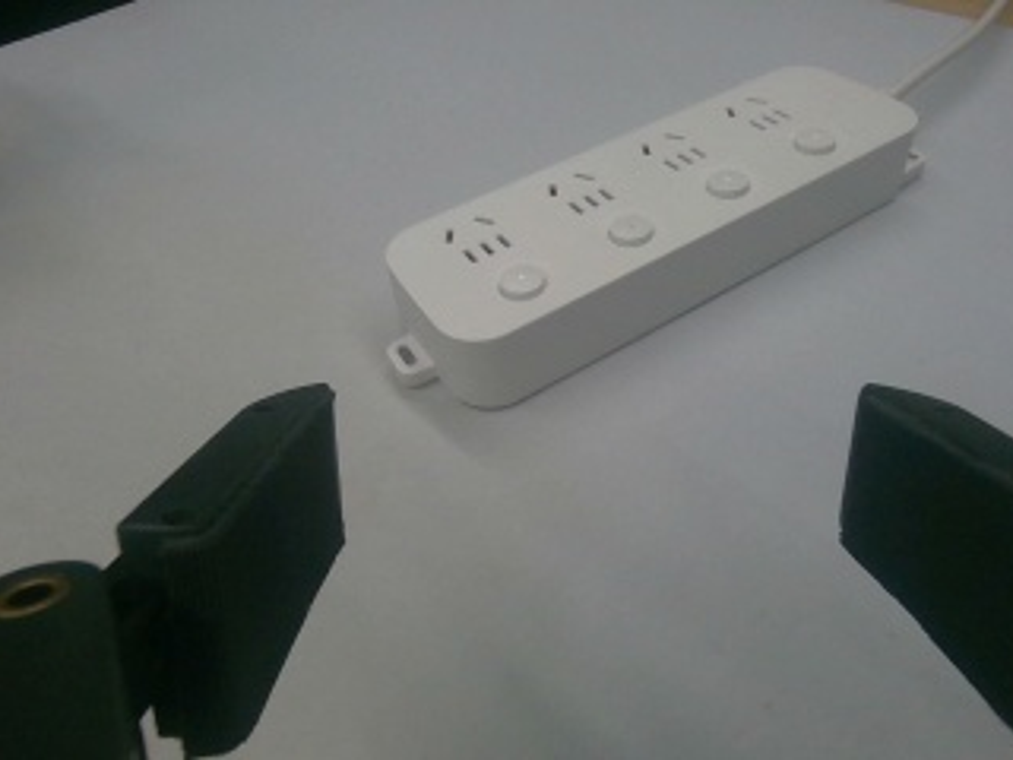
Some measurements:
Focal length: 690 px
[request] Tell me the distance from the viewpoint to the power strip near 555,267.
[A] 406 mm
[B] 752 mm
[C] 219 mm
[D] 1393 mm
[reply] C
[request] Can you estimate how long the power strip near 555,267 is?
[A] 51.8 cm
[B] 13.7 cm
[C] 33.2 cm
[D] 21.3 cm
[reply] D
